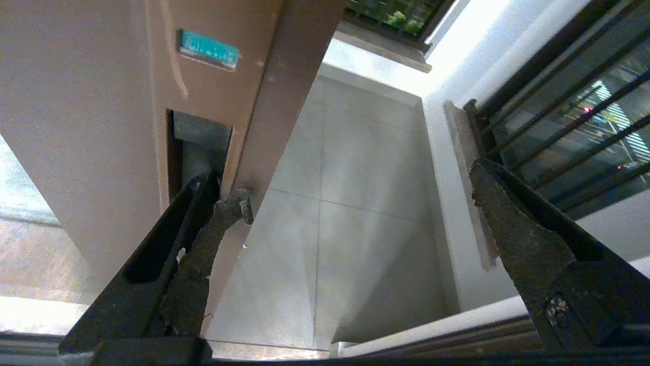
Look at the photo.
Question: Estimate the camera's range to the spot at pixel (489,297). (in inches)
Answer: 45.5 in from the camera.

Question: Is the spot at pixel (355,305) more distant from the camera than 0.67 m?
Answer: yes

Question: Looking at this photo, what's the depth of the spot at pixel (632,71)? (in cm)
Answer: That's 91.6 cm.

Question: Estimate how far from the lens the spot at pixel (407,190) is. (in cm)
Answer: It's roughly 148.3 cm from the lens.

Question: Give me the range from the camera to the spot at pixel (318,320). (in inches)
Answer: Around 45.3 in.

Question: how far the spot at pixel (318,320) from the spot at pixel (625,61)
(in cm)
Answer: Around 124.2 cm, point to point.

